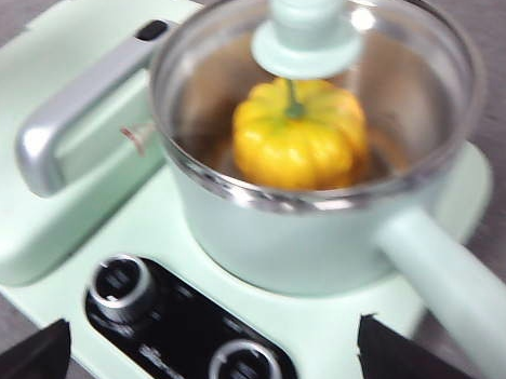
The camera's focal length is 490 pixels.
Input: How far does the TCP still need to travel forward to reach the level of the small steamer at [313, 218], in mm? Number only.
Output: 87
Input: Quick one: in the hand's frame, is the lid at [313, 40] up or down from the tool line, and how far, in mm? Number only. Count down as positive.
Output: -67
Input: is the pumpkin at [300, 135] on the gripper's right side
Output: Yes
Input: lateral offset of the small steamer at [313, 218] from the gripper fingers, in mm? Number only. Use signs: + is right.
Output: +41
